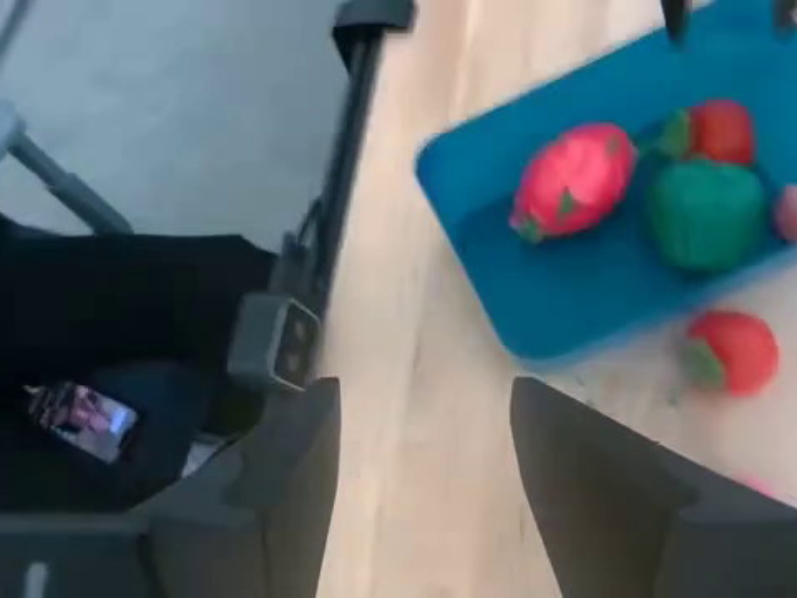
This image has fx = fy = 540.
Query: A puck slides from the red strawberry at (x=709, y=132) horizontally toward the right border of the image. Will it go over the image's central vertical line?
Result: no
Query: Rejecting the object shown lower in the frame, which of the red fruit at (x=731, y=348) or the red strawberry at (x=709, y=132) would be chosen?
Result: the red strawberry
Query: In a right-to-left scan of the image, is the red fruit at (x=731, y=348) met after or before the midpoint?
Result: before
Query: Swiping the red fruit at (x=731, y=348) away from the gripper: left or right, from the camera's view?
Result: right
